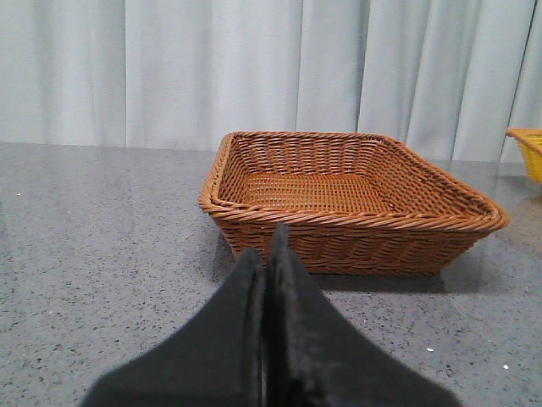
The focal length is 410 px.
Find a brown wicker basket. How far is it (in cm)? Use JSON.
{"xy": [405, 224], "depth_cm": 29.9}
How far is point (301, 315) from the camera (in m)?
0.08
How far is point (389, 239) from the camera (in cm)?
31.0
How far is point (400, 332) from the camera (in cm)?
28.2
